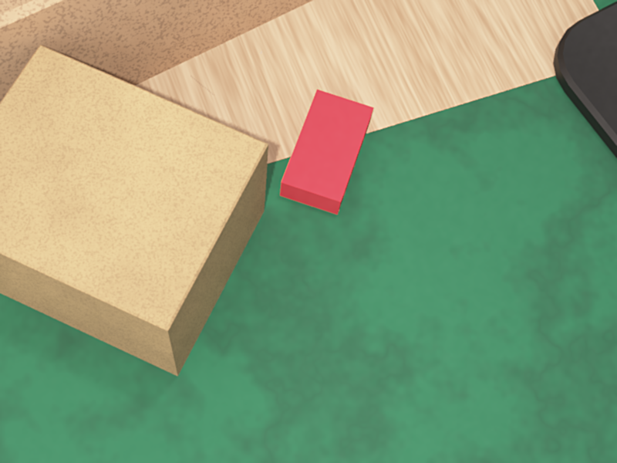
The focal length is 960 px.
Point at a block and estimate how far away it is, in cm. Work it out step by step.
Pixel: (326, 151)
Opposite edges: (307, 204), (344, 98)
Span in the image = √((344 - 307)² + (204 - 98)²) = 112 px
True span ≈ 4.9 cm
Distance from the camera = focal length × true span / span in the image = 960 × 4.9 / 112 = 42.0 cm
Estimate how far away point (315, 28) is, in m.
0.438
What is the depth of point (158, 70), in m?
0.420
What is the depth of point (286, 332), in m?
0.381
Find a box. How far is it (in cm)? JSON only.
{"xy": [121, 207], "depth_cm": 33.1}
